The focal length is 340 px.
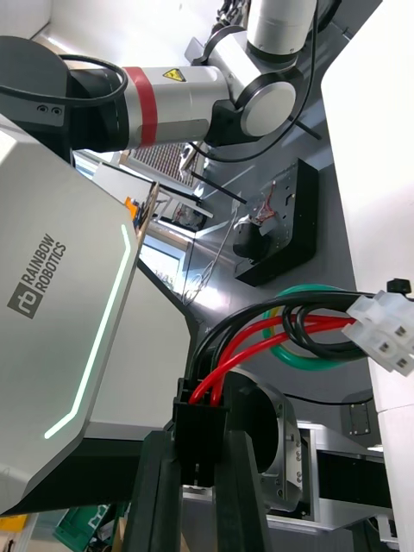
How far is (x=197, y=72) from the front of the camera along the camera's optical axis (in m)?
0.412

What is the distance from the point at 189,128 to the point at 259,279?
174.9 cm

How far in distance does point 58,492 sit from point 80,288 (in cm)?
12.6

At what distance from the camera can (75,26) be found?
358.7cm

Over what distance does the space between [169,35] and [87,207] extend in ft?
13.490

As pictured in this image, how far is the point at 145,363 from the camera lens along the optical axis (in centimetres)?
27.2

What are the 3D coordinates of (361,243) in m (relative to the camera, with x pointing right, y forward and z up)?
(0.258, 0.546, 0.054)

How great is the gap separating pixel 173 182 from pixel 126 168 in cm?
55.7

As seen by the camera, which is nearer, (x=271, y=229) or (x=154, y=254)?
(x=271, y=229)

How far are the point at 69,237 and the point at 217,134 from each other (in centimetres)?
28.4

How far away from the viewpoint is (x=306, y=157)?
230.1 centimetres

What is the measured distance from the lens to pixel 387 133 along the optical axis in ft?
1.960

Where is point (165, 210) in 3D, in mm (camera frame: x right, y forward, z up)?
(-405, 3717, 725)

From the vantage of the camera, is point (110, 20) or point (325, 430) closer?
point (325, 430)

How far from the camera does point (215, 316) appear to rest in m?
2.573

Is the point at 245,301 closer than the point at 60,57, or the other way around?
the point at 60,57

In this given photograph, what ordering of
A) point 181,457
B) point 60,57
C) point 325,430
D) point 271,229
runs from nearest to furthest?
point 181,457 < point 60,57 < point 325,430 < point 271,229

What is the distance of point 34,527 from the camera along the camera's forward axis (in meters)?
1.780

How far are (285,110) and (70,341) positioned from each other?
1.292ft

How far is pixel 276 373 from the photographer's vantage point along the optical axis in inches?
67.20

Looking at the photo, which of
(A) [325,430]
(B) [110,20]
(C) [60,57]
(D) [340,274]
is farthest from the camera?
(B) [110,20]

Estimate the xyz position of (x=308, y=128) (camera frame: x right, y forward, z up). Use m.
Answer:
(0.739, 2.347, 1.039)

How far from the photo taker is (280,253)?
1.857 metres
